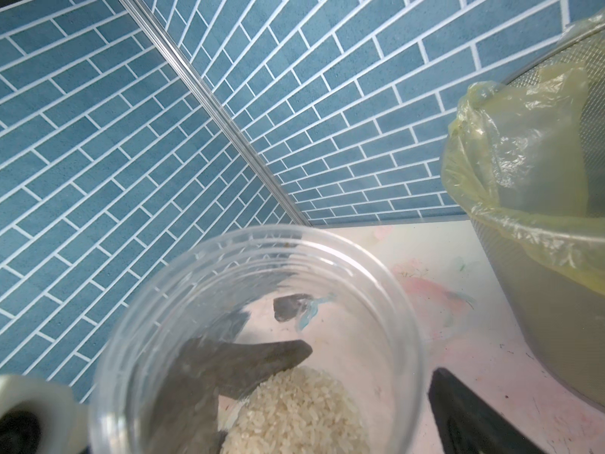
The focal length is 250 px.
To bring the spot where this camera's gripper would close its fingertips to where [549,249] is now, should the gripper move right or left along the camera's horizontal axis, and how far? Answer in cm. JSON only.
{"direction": "right", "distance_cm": 13.5}

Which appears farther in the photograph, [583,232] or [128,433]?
[583,232]

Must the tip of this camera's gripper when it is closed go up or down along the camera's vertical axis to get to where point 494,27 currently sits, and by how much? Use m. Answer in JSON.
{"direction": "up", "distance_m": 0.300}

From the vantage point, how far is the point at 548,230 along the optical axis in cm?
14.1

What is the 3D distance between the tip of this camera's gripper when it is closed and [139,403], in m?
0.053

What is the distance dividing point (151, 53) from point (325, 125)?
1.620 feet

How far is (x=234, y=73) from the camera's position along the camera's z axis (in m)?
0.644

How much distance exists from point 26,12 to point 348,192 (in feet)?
2.595

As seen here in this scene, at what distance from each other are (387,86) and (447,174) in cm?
31.6

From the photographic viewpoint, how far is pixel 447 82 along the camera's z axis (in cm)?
41.9

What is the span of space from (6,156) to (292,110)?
1.927 ft

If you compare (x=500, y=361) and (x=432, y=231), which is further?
(x=432, y=231)

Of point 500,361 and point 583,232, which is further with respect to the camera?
point 500,361

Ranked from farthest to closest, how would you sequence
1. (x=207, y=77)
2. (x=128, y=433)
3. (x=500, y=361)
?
(x=207, y=77), (x=500, y=361), (x=128, y=433)

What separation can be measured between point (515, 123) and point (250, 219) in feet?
2.287

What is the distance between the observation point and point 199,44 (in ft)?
2.097

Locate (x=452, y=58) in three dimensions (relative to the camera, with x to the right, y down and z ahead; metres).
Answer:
(0.226, -0.237, 0.395)

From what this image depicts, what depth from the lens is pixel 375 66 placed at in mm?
461

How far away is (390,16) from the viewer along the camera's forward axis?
0.401 metres

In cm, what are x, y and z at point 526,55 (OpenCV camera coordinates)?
(29.8, -21.4, 35.1)

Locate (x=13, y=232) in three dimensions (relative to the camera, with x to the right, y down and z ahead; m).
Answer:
(-0.576, 0.010, 0.501)

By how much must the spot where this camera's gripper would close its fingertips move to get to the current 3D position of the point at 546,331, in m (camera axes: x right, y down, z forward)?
(0.228, 0.037, 0.143)

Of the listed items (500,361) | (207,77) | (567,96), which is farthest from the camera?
(207,77)

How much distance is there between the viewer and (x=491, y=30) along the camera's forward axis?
35.3 centimetres

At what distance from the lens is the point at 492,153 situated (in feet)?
0.845

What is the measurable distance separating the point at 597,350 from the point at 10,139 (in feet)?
2.956

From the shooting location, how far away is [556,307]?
0.199 metres
